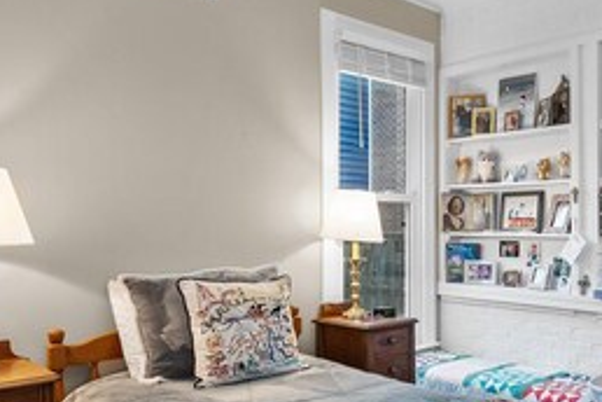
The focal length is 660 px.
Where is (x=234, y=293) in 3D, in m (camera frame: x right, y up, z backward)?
(-0.24, -0.38, -2.83)

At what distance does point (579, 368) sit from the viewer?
11.0 feet

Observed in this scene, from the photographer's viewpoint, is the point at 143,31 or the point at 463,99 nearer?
the point at 143,31

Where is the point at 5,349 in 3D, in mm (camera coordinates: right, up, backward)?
(-1036, -547, -2762)

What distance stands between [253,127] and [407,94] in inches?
49.7

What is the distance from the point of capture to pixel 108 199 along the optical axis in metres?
3.07

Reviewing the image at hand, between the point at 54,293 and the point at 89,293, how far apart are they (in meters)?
0.13

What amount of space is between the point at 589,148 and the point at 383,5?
152cm

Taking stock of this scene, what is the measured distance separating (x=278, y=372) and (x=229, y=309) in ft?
1.06

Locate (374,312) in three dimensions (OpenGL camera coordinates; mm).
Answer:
(419, -608, -3624)

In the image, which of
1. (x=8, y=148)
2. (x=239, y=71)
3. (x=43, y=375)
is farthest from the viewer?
(x=239, y=71)

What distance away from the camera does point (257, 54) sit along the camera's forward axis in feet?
11.4

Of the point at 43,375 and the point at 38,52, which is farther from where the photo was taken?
the point at 38,52

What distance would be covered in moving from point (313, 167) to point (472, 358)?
1.51 meters

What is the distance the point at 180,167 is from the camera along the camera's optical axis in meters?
3.25

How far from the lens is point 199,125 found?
130 inches

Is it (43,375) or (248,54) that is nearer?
(43,375)

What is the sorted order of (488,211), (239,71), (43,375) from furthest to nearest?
1. (488,211)
2. (239,71)
3. (43,375)

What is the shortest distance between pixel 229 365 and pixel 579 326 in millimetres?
1894

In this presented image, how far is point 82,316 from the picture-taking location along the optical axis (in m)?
2.99

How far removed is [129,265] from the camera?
3.12m

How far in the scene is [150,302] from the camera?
9.35 feet

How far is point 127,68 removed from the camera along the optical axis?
10.3 feet
